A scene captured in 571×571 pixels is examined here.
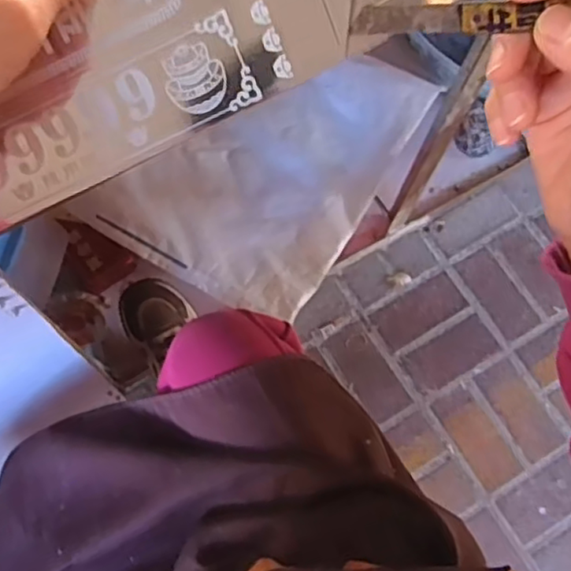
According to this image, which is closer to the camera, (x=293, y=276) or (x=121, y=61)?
(x=121, y=61)

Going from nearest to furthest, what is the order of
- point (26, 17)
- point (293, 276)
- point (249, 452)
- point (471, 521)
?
point (26, 17)
point (249, 452)
point (293, 276)
point (471, 521)

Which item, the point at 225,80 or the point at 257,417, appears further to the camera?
the point at 257,417

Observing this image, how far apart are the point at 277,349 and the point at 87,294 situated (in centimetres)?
52.0

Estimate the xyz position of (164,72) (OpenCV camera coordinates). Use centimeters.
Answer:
(-4.9, -8.5, 25.0)

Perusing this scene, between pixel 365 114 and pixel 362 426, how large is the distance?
0.52 metres

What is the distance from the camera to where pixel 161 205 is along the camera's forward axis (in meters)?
0.85

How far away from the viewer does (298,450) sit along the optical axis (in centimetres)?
50.4

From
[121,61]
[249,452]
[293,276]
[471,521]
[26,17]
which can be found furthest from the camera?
[471,521]

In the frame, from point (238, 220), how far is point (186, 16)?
2.018 ft

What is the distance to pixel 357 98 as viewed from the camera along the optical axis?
3.009 feet

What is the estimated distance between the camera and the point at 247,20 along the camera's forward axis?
0.817ft

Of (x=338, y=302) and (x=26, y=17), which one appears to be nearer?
(x=26, y=17)

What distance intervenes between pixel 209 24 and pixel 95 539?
0.43m

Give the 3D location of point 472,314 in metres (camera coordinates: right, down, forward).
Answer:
(0.342, 0.055, 1.168)

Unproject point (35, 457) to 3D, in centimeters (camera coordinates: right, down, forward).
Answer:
(-23.9, 16.4, 58.1)

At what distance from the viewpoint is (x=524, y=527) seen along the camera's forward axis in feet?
3.50

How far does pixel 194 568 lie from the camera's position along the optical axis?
47.7cm

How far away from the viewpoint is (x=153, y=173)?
872 mm

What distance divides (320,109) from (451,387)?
0.55 meters

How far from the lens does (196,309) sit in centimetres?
94.0

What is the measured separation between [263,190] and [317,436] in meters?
0.47

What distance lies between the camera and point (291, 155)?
3.016ft
